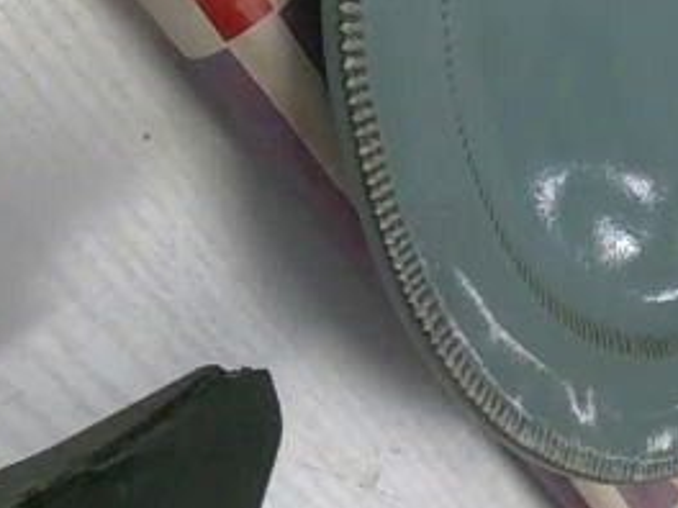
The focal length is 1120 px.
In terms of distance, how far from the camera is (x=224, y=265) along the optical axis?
0.648 feet

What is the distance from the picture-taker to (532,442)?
8.53 inches

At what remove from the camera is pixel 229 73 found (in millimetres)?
178

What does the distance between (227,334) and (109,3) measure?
0.06 m

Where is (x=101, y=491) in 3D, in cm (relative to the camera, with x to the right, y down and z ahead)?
(-2.0, 2.1, 10.6)

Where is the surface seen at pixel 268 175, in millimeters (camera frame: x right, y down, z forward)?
(-11, -13, 199)

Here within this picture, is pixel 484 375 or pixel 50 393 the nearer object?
pixel 50 393

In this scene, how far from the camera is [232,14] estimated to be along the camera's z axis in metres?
0.17

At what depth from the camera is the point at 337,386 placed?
0.22 m

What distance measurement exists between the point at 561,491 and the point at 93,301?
12.2 cm

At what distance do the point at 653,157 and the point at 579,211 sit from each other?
0.03 m

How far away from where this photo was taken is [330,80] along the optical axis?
17.8cm

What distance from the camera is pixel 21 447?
0.18 meters

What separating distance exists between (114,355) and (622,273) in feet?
0.36

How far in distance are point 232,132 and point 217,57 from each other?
0.02 meters

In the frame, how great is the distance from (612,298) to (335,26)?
0.10 metres

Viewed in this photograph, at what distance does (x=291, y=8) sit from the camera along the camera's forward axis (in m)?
0.18

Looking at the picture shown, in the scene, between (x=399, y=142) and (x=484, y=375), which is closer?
(x=399, y=142)

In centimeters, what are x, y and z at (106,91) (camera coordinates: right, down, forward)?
(-3.3, -2.4, 17.9)

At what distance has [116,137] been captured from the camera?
0.18 meters
